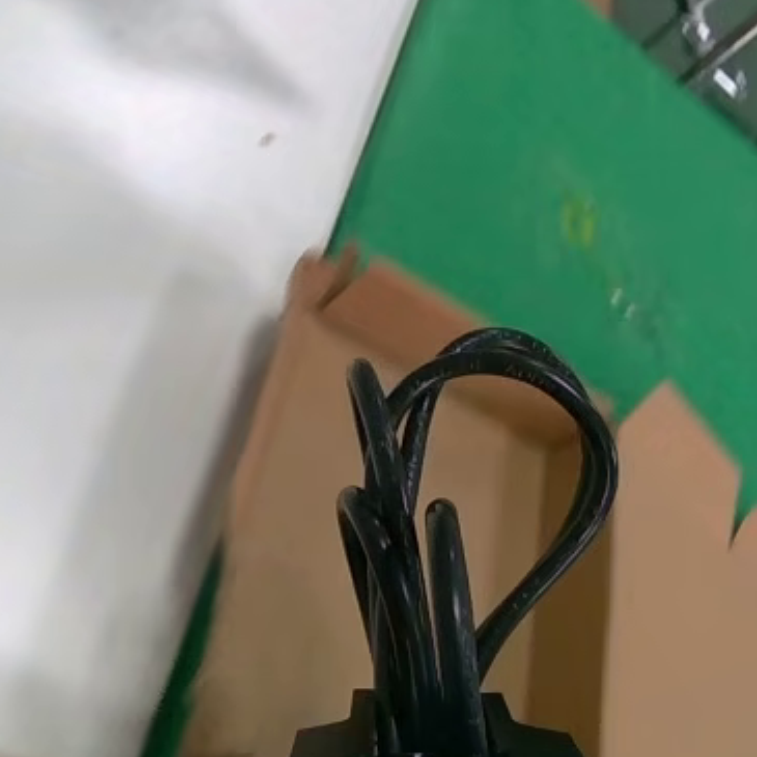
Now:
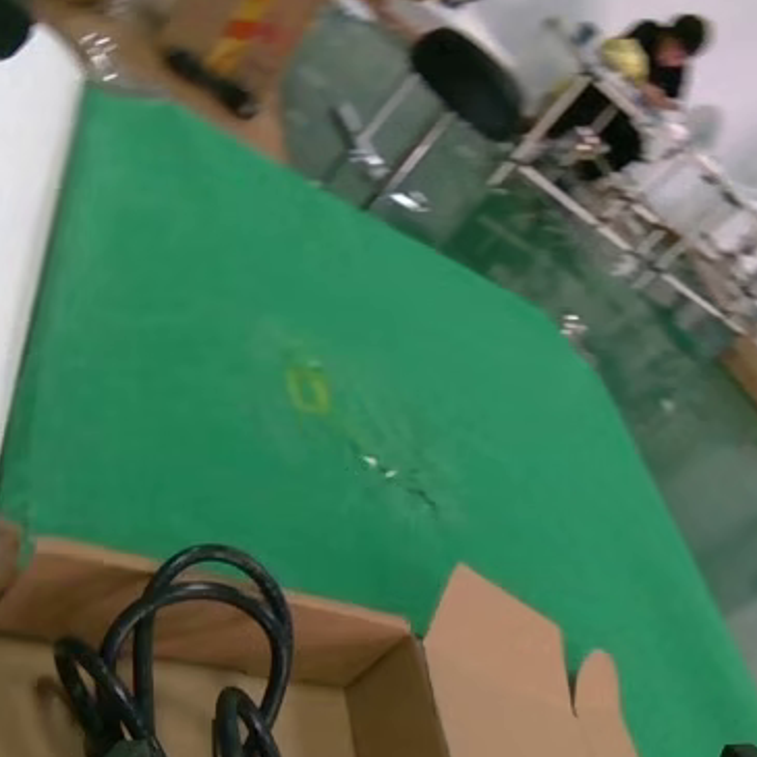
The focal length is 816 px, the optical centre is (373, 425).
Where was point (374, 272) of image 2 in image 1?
[665, 137]
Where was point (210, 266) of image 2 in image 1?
[520, 101]
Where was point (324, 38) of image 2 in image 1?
out of view
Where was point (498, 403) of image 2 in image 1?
[750, 284]
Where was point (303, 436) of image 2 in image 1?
[564, 259]
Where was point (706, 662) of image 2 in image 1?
out of view
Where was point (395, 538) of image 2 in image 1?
[618, 361]
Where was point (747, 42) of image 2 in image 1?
out of view
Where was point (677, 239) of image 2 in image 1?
out of view
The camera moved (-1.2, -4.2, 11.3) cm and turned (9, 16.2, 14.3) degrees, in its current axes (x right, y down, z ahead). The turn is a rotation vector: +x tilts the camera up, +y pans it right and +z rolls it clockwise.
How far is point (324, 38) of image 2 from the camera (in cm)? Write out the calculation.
In image 1: out of view, so can't triangulate
Depth by eye ≈ 419.2 cm
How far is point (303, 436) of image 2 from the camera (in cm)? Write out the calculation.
In image 1: (564, 259)
Lens distortion: small
Without the rotation = (564, 259) rotated by (-9, -16.2, -14.3) degrees = (301, 379)
Disparity in y = 379 − 436 = -57 px
Pixels from centre = 379 − 425 = -46 px
Depth = (focal length × move down − pixels from centre × move ahead) / disparity = (816 × (-4.2) − (-46) × 11.3) / (-57) = (-3427.2 − (-519.8)) / (-57) = -2907.4 / (-57) = 51.0 cm
